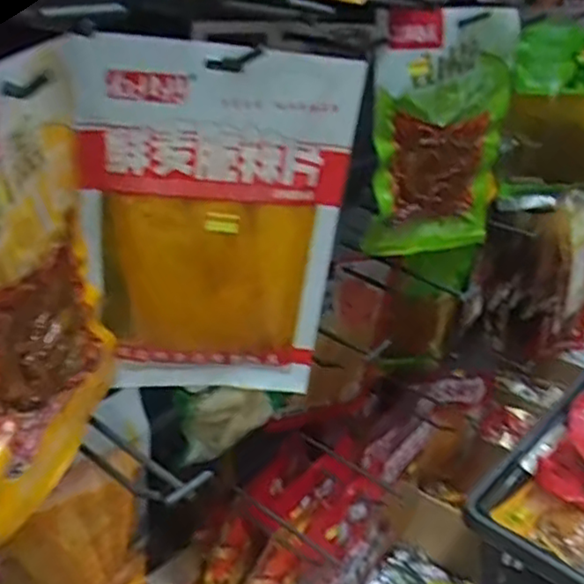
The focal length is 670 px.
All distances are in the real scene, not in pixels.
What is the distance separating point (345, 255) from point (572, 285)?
0.584m

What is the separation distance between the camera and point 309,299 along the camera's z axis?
0.504 m

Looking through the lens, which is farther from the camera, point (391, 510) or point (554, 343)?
point (554, 343)

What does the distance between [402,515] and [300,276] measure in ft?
2.898

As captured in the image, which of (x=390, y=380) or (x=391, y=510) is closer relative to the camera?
(x=390, y=380)

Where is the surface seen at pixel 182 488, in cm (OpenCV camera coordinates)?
(-7.2, 12.9, 44.2)

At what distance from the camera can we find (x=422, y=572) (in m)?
1.188

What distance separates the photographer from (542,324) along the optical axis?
5.238 ft

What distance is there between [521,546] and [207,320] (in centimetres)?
51.4

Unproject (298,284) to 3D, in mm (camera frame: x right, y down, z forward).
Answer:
(5, -6, 503)

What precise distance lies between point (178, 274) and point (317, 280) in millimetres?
103

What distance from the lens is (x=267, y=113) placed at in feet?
1.430

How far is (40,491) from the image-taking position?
1.292 feet

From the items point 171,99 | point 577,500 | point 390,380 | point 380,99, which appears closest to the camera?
point 171,99

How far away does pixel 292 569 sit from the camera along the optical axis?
0.870 metres

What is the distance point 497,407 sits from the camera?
1563 mm

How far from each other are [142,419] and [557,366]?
1.448 metres

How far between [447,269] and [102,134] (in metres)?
0.660

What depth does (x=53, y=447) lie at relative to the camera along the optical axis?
0.410 metres

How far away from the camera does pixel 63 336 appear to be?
408 mm

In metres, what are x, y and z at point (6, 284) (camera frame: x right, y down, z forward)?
(-0.142, -0.004, 0.335)

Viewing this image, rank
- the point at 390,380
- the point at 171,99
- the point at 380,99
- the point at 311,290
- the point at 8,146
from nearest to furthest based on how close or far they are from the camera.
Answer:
the point at 8,146 < the point at 171,99 < the point at 311,290 < the point at 380,99 < the point at 390,380

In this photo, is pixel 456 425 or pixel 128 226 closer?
pixel 128 226
